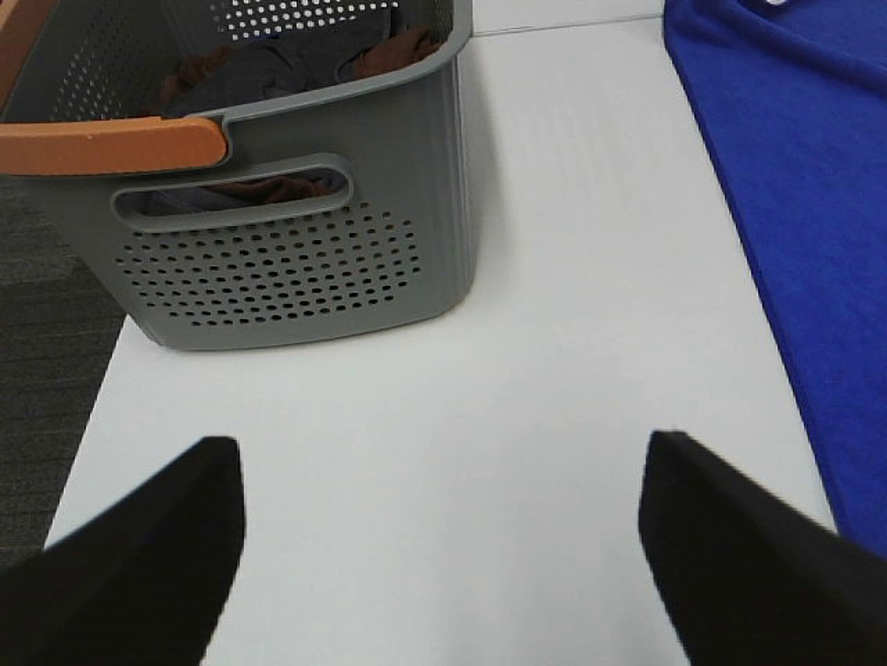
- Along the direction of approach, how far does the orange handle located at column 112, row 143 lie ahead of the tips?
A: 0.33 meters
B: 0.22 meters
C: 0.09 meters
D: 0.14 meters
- B
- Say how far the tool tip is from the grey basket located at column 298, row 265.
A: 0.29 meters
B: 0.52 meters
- A
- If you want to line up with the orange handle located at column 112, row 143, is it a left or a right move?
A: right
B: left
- B
